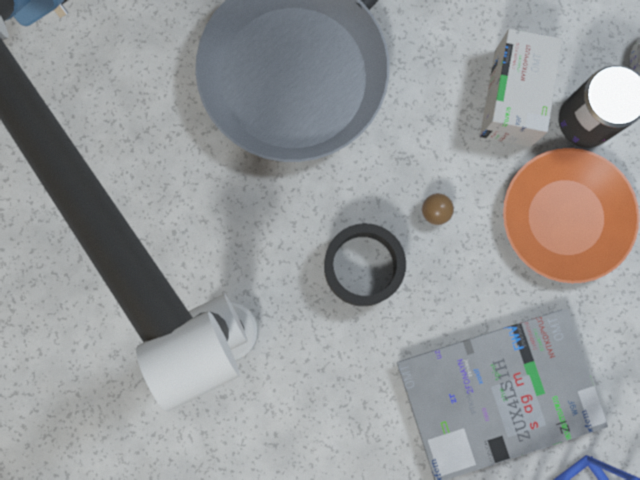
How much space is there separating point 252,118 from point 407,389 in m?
0.390

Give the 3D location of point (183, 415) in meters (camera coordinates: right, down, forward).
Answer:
(-0.167, 0.215, 0.992)

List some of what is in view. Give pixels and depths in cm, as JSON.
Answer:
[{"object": "pan", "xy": [292, 74], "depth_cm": 104.0}, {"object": "can", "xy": [601, 107], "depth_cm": 92.8}]

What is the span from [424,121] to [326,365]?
334 mm

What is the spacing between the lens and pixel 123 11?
105.3cm

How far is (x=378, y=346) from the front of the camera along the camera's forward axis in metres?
1.003

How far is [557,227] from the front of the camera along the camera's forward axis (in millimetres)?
1018

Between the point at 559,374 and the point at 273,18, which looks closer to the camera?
the point at 559,374

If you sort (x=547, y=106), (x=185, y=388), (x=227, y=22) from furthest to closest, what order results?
(x=227, y=22) → (x=547, y=106) → (x=185, y=388)

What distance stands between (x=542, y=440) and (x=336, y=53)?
0.544 metres

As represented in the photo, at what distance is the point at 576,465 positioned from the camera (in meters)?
0.976

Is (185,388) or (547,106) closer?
(185,388)

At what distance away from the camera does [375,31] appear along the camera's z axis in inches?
39.80

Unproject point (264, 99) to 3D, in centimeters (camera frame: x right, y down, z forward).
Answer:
(-7.1, -18.0, 103.6)

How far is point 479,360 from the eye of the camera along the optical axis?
3.216 feet

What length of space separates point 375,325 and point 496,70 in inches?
13.78

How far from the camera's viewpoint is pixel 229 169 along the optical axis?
1.029 m

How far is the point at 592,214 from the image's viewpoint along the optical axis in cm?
102.1
